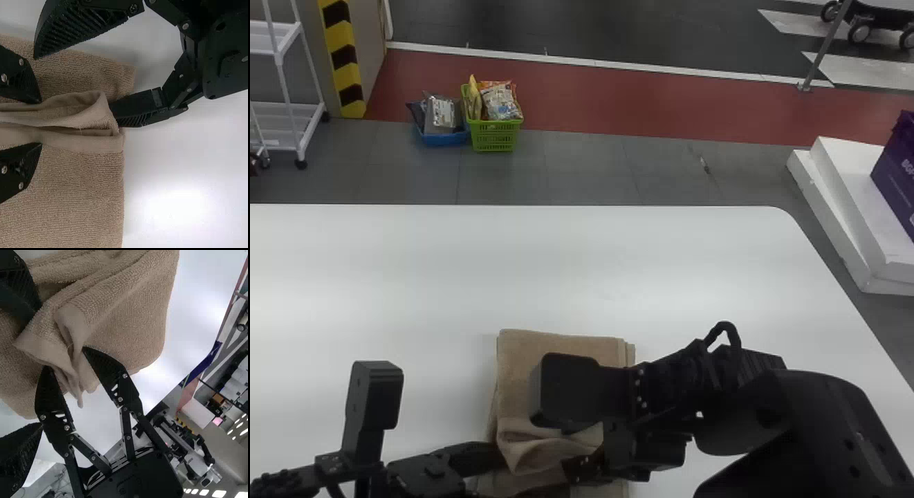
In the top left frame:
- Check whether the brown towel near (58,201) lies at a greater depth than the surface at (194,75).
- Yes
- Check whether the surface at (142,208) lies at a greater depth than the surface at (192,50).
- Yes
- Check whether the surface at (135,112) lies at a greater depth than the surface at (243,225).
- No
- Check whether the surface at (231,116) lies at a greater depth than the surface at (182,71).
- Yes
